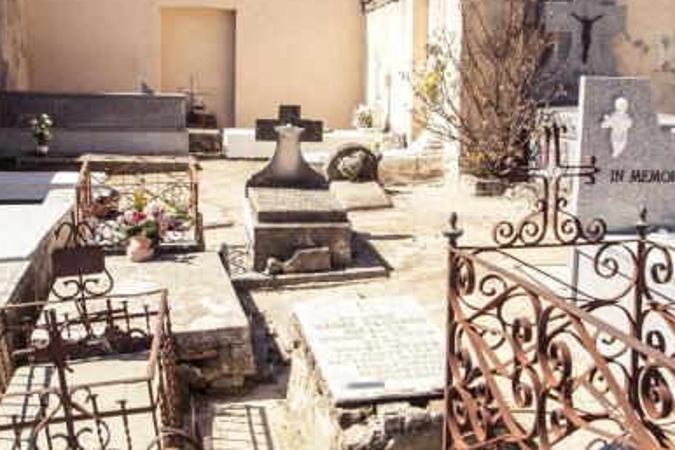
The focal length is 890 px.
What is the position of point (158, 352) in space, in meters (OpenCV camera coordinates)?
(-0.92, 0.66, 4.63)

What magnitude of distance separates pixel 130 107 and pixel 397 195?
5546 mm

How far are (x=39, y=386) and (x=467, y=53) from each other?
9.08 metres

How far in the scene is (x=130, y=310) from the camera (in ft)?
20.3

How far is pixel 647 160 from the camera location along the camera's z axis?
6862 mm

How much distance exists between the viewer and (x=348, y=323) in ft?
17.6

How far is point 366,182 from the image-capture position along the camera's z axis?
12333 mm

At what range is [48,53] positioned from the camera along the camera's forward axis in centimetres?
1846

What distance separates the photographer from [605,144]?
22.4 feet

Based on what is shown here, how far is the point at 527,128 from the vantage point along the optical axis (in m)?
12.2

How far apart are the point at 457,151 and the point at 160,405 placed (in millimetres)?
8727

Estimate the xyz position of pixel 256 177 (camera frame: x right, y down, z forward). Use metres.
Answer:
(-0.85, -0.50, 9.50)

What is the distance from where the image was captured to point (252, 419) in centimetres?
551

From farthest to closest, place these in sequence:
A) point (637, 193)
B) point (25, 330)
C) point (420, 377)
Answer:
1. point (637, 193)
2. point (25, 330)
3. point (420, 377)

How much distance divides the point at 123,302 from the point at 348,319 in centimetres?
162

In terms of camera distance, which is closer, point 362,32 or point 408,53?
point 408,53

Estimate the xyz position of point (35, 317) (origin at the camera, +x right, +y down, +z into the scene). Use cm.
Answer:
(-202, 62, 611)

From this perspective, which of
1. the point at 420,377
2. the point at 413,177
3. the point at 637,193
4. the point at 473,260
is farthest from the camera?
the point at 413,177

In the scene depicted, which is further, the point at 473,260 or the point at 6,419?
the point at 6,419

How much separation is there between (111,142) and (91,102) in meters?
0.81

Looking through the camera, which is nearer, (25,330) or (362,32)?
(25,330)

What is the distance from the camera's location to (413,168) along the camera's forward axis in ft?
44.3

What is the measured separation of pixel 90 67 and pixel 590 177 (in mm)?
14086
